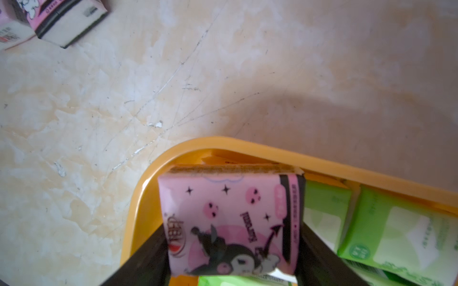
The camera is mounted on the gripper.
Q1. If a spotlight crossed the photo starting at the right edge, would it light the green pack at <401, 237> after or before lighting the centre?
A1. before

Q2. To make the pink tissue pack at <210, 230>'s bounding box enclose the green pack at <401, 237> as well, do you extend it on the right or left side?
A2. right

